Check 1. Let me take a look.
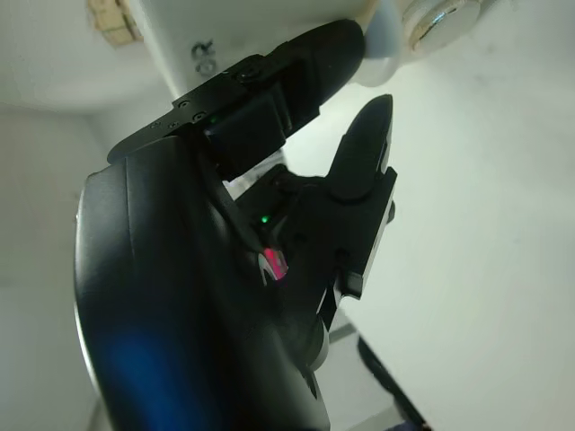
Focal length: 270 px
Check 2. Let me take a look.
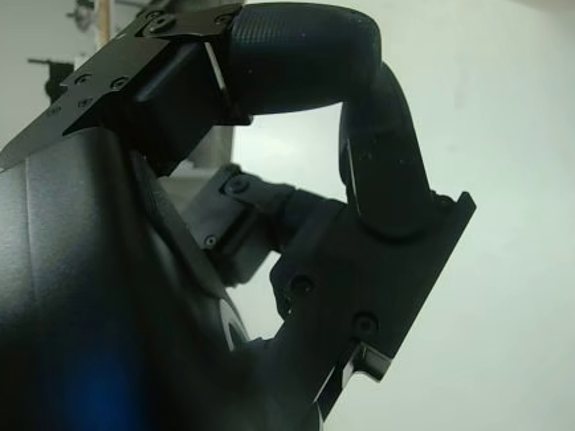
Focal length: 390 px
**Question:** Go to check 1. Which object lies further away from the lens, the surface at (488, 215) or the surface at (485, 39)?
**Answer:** The surface at (488, 215)

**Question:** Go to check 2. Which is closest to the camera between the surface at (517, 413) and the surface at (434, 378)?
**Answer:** The surface at (517, 413)

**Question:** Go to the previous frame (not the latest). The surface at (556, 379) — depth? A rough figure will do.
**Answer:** 18 cm

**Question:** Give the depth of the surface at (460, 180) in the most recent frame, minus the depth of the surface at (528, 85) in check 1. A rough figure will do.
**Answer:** 14 cm

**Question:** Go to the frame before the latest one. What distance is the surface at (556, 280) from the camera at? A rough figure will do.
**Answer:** 16 cm

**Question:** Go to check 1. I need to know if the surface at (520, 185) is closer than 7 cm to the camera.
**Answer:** No

